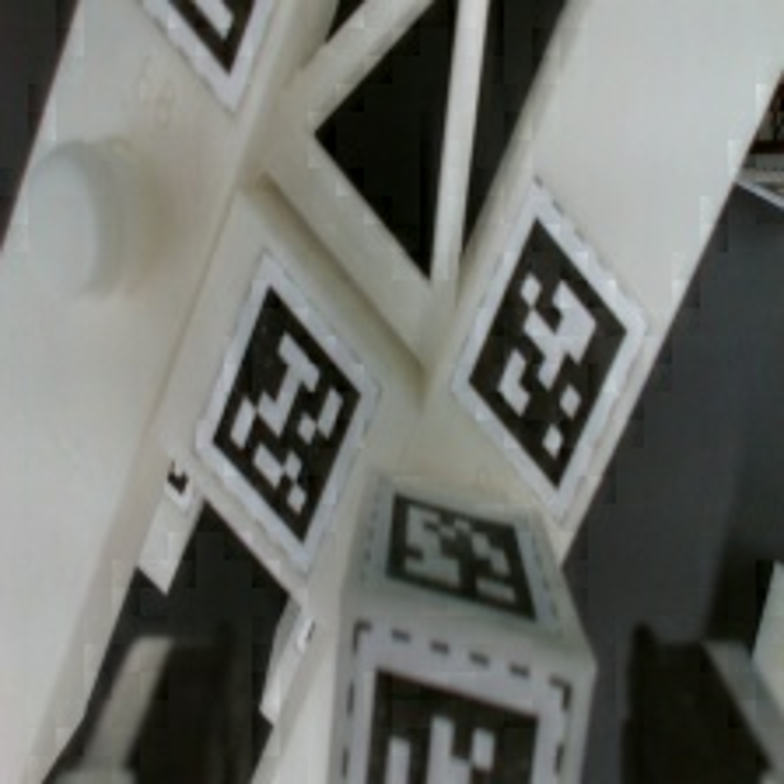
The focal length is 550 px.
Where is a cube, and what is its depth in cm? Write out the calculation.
Position in the image: (463, 656)
Edges: (340, 630), (587, 649)
Apparent size = sqrt((587 - 340)^2 + (649 - 630)^2) = 248 px
Actual size ≈ 2.9 cm
Distance from the camera = focal length * actual size / apparent size = 550 * 2.9 / 248 = 6.4 cm
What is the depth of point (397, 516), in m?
0.074
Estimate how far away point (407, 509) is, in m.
0.076
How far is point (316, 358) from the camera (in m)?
0.099
